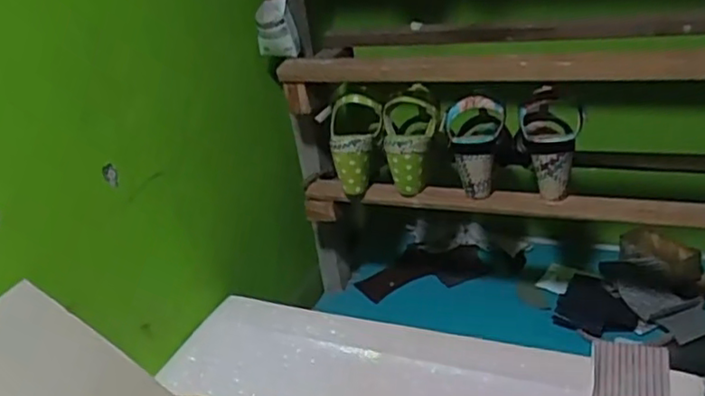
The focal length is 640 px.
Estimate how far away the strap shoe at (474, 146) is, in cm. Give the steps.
Edge pixels: (485, 95), (467, 195)
Physical size parallel to the image plane: about 13.8 cm
Size in pixels = sqrt((485 - 467)^2 + (195 - 95)^2) = 102 px
Distance = focal length * physical size / size in pixels = 640 * 13.8 / 102 = 86.6 cm
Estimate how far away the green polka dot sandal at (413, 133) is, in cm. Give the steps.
Edge pixels: (412, 85), (411, 196)
Physical size parallel to the image plane: about 15.8 cm
Size in pixels = sqrt((412 - 411)^2 + (196 - 85)^2) = 111 px
Distance = focal length * physical size / size in pixels = 640 * 15.8 / 111 = 91.1 cm
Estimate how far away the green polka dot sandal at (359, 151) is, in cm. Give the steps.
Edge pixels: (360, 94), (346, 195)
Physical size parallel to the image plane: about 14.7 cm
Size in pixels = sqrt((360 - 346)^2 + (195 - 94)^2) = 102 px
Distance = focal length * physical size / size in pixels = 640 * 14.7 / 102 = 92.2 cm
